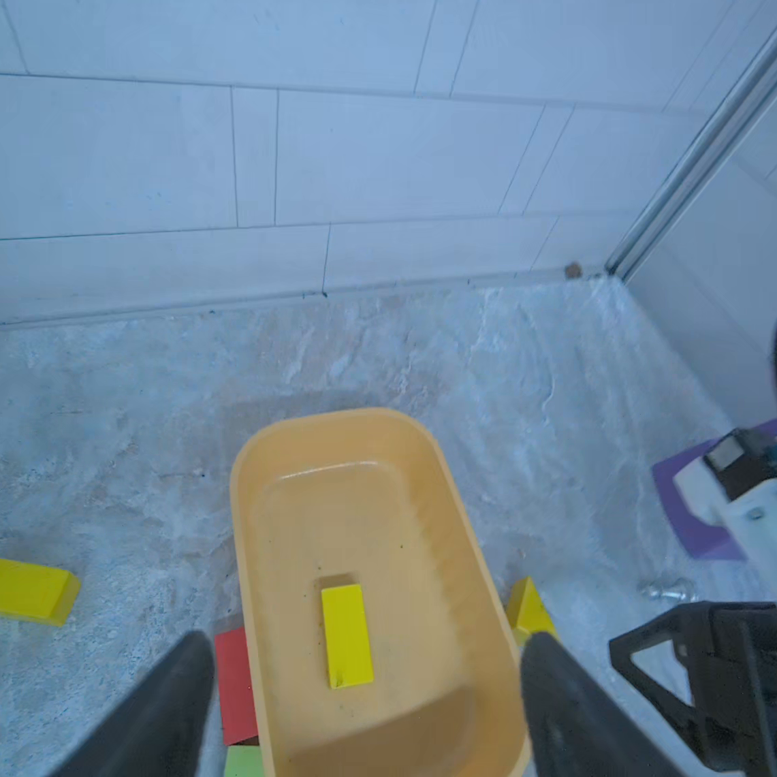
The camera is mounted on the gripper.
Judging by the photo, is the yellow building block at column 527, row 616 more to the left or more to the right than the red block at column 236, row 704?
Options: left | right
right
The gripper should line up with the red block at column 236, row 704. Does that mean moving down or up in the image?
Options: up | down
down
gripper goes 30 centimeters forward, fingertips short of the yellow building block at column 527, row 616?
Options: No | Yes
No
